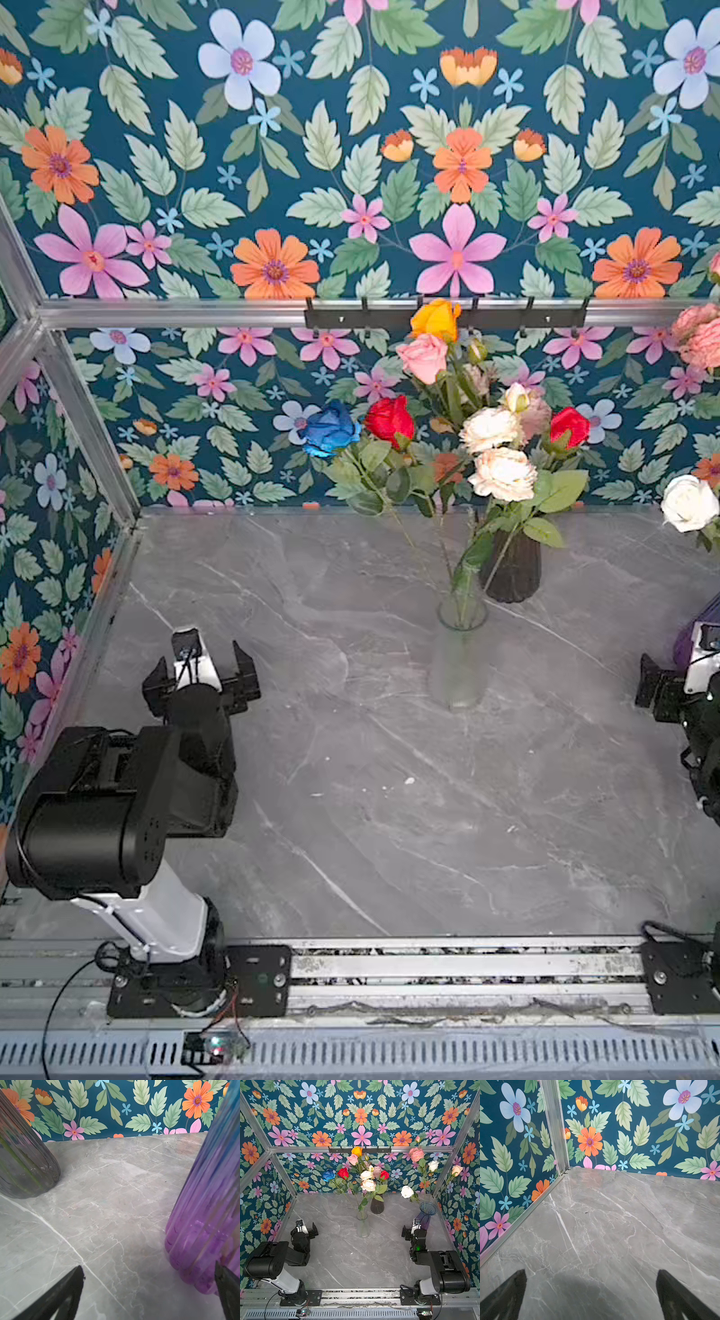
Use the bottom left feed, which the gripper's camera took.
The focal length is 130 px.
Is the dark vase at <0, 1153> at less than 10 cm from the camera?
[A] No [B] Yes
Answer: A
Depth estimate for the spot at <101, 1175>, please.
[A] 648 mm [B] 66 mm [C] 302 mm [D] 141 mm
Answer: C
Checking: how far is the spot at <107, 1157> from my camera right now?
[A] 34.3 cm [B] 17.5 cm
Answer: A
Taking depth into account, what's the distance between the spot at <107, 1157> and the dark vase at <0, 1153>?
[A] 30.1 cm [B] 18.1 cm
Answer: B
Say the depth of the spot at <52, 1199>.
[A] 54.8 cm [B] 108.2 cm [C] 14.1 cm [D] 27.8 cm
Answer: D
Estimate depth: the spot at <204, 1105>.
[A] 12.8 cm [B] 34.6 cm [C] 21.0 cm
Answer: B
